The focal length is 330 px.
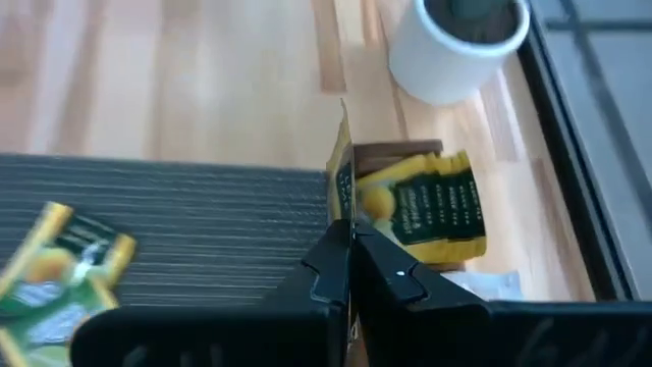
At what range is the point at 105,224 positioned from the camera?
9.70 inches

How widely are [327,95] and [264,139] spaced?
7.1cm

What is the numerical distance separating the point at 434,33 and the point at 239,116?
0.169 metres

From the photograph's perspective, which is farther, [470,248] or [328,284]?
[470,248]

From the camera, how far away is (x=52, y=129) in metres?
0.265

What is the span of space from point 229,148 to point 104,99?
0.115 meters

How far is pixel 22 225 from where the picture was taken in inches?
9.47

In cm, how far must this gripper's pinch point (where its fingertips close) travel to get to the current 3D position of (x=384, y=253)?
2.9

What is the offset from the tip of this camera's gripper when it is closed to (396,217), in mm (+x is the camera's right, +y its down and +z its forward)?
(37, 5, 105)

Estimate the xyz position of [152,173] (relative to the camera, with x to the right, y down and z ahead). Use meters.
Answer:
(-0.136, -0.006, 0.262)

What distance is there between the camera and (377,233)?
0.307 feet

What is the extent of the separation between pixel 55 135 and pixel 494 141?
0.376m

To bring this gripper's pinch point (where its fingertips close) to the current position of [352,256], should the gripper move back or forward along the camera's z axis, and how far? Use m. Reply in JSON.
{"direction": "back", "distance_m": 0.022}

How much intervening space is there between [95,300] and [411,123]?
0.282m

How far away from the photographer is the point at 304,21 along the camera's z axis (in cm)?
32.5

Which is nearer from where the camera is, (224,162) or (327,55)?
(224,162)

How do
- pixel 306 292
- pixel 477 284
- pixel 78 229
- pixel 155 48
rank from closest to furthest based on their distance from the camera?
1. pixel 306 292
2. pixel 477 284
3. pixel 78 229
4. pixel 155 48

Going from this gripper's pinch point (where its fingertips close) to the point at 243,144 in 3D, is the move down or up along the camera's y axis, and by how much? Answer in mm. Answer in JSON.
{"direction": "up", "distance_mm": 50}

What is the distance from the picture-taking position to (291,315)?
0.035m

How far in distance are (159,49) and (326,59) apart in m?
0.153

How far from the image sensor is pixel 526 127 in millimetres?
311

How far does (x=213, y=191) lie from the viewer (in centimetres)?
26.3

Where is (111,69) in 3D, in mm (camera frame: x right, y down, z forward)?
(-186, -98, 287)

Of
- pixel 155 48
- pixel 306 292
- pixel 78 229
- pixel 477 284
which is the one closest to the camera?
pixel 306 292

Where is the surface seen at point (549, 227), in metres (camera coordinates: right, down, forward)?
(0.194, 0.040, 0.282)

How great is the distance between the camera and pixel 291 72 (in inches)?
12.00

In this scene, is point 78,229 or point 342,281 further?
point 78,229
